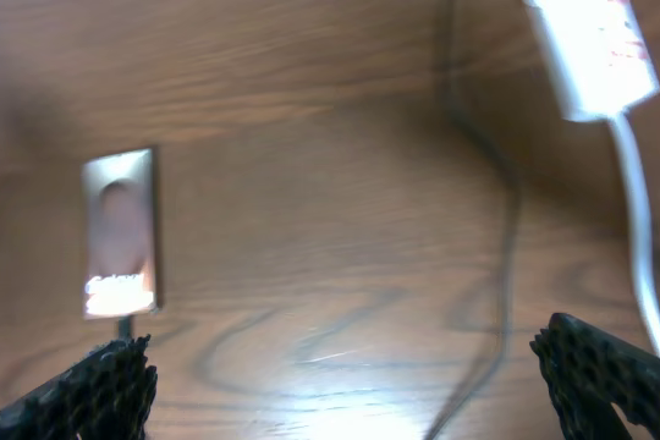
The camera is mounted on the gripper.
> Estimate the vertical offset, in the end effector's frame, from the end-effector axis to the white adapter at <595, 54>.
2.3 in up
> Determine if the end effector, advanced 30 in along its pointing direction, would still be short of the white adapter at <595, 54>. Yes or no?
no
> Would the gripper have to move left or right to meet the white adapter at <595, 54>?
Right!
